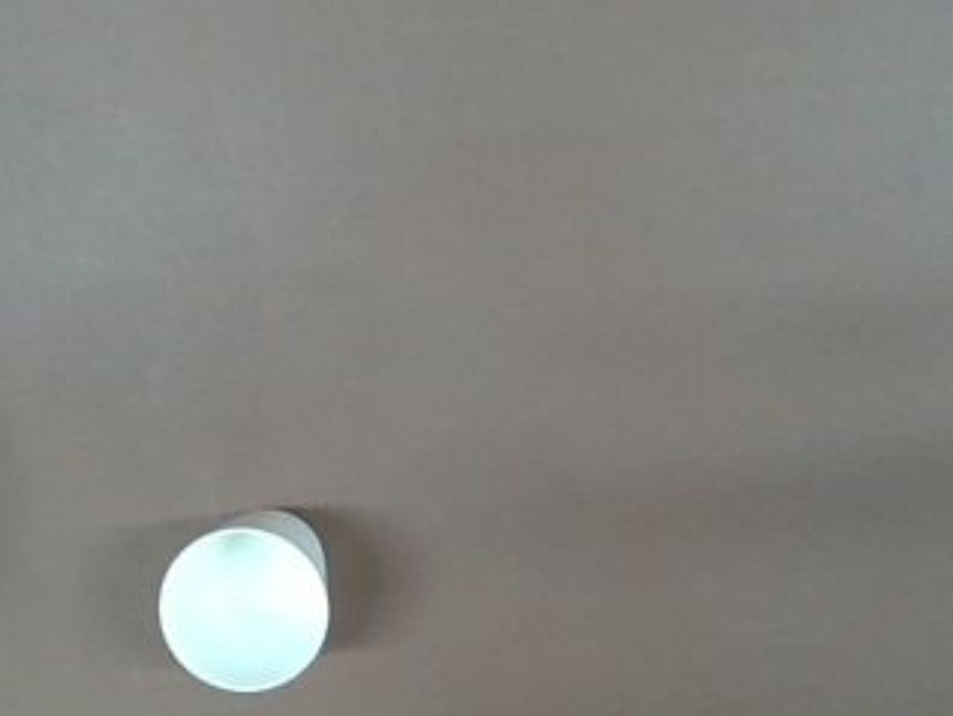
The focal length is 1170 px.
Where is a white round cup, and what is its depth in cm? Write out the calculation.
Position in the image: (242, 597)
Edge pixels: (245, 515), (245, 690)
Apparent size = 690 - 515 = 175 px
True size: about 7.8 cm
Depth = focal length * true size / apparent size = 1170 * 7.8 / 175 = 52.1 cm
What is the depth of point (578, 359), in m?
0.593
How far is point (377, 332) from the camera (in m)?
0.591
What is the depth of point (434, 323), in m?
0.590
